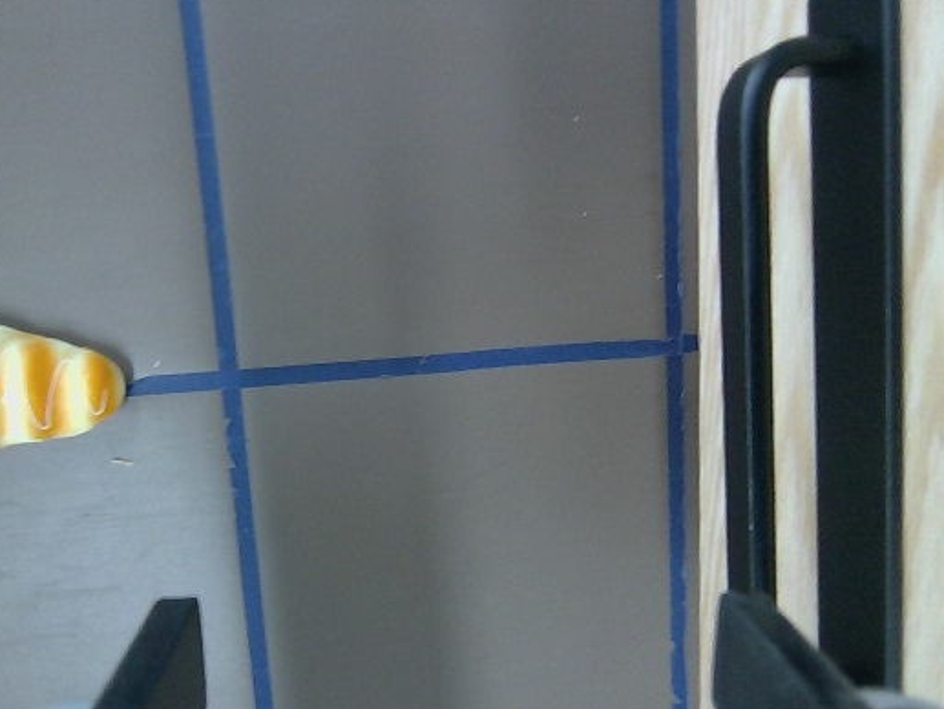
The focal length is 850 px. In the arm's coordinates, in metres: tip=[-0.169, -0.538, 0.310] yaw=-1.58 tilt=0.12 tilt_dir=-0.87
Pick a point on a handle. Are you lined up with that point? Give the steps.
Handle: at (747, 338)
Where the gripper would land: (382, 409)
Offset right in the image ≈ 0.084 m
Offset up in the image ≈ 0.047 m
Image right, in the arm's axes = (cos(yaw), sin(yaw)) = (cos(-1.58), sin(-1.58)) = (-0.009, -1.000)
Image up, in the arm's axes = (-sin(yaw), cos(yaw)) = (1.000, -0.009)
Move = offset right × image right + offset up × image up = 0.084 × (-0.009, -1.000) + 0.047 × (1.000, -0.009) = (0.046, -0.084) m
Target = tip + move = (-0.169, -0.538) + (0.046, -0.084) = (-0.123, -0.622) m
Length of the move = √(0.046² + (-0.084)²) = 0.096 m
Lined up (within 0.02 m)? 0.096 ≥ 0.02, so no
